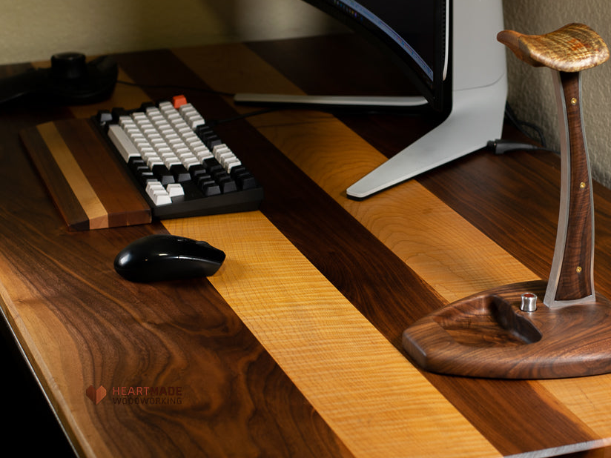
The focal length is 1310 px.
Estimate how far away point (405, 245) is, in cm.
150.7
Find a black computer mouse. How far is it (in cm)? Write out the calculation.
Pixel: (167, 259)
Opposite edges: (113, 261), (224, 256)
Size in pixels = sqrt((224 - 113)**2 + (261 - 256)**2) = 111 px
Physical size ~ 11.8 cm
Depth = focal length * physical size / size in pixels = 1310 * 11.8 / 111 = 139.3 cm
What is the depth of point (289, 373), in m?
1.282
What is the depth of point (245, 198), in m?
1.563
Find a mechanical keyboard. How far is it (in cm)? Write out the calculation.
Pixel: (179, 159)
Opposite edges: (104, 110), (253, 209)
Size in pixels = sqrt((253 - 104)**2 + (209 - 110)**2) = 179 px
Physical size ~ 22.1 cm
Depth = focal length * physical size / size in pixels = 1310 * 22.1 / 179 = 161.7 cm
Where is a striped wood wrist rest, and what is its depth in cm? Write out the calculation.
Pixel: (84, 176)
Opposite edges: (38, 125), (130, 224)
Size in pixels = sqrt((130 - 38)**2 + (224 - 125)**2) = 135 px
Physical size ~ 16.6 cm
Depth = focal length * physical size / size in pixels = 1310 * 16.6 / 135 = 161.1 cm
